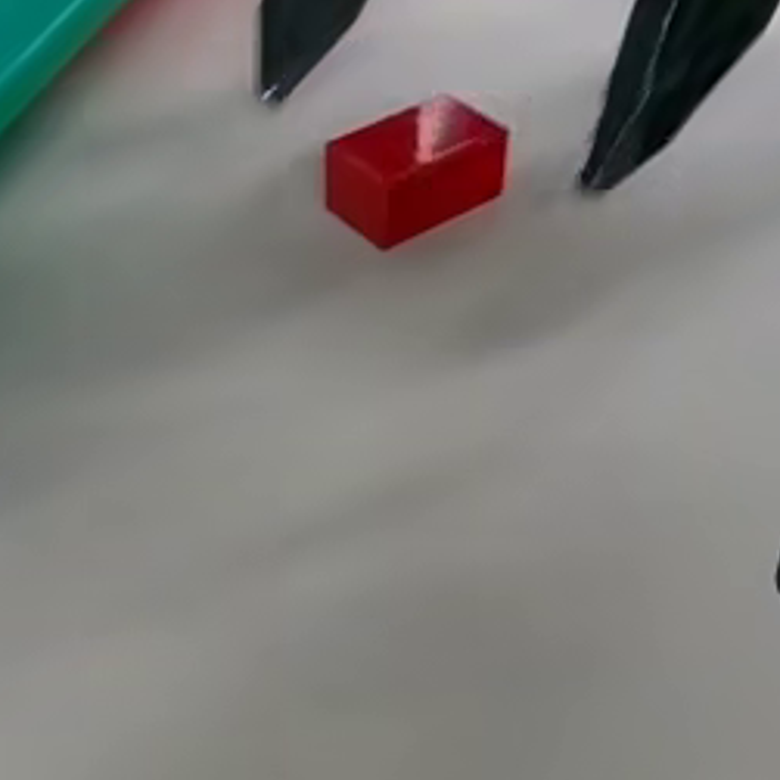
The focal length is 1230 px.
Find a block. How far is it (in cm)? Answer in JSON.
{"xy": [414, 166], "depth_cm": 23.1}
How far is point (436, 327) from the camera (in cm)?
22.3
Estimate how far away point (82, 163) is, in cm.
26.6
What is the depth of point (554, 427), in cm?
20.4
